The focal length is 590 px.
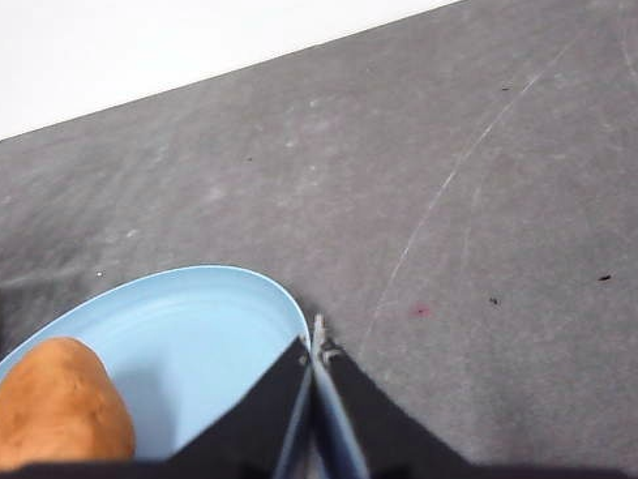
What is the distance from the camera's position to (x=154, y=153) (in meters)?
0.610

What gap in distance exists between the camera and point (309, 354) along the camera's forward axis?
0.379ft

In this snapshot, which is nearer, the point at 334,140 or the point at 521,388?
the point at 521,388

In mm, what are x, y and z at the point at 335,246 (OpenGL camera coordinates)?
(11, -4, -375)

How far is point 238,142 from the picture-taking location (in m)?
0.563

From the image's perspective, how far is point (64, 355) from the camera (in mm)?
271

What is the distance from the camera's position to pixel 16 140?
31.96 inches

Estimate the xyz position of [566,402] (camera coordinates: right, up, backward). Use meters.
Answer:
(0.099, -0.065, -0.237)

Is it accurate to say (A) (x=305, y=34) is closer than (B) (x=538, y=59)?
No

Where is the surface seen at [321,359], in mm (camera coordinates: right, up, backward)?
(1, -23, -114)

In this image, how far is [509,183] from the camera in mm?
369

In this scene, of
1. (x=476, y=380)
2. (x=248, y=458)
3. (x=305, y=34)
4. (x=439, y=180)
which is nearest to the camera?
(x=248, y=458)

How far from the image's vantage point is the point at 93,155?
0.660 m

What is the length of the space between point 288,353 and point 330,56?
0.613 meters

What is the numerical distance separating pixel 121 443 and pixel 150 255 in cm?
20.2

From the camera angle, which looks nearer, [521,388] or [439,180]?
[521,388]

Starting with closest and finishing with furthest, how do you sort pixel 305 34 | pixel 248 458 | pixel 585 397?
pixel 248 458 < pixel 585 397 < pixel 305 34

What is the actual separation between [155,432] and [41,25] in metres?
0.656

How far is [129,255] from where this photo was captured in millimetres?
450

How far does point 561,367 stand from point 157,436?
189 millimetres

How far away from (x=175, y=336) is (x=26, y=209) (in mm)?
337

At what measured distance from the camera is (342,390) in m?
0.100

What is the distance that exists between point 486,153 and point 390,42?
298 mm
